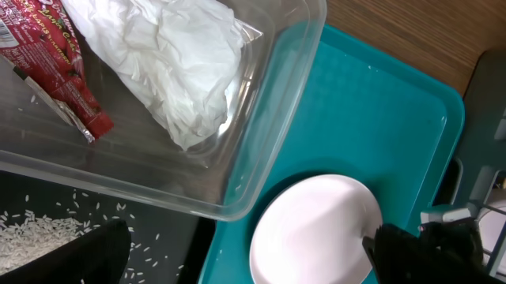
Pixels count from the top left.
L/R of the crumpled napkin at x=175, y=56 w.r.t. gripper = left
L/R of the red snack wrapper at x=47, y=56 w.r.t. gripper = left
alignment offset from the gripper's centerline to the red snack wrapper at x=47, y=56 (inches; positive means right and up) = (-6, 2)
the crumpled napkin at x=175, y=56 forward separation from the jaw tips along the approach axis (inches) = 6
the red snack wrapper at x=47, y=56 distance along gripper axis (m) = 0.13
